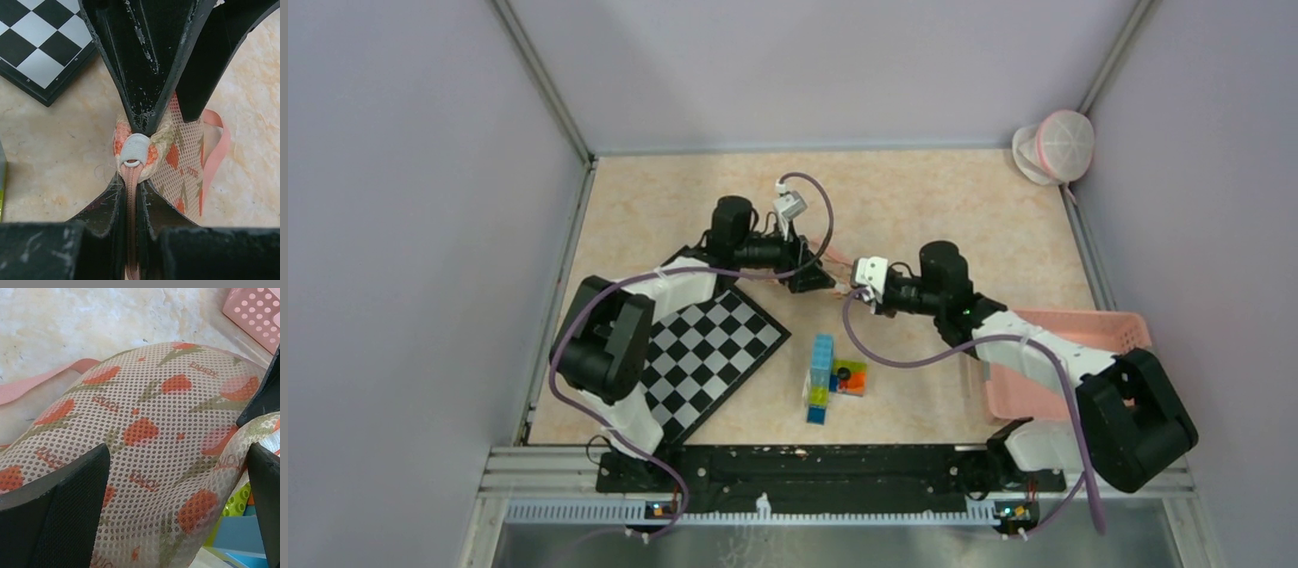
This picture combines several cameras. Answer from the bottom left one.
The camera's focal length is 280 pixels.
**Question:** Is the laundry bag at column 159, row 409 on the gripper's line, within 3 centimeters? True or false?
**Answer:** true

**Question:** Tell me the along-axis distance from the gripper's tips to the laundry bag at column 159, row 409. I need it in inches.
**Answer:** about 1.6 inches

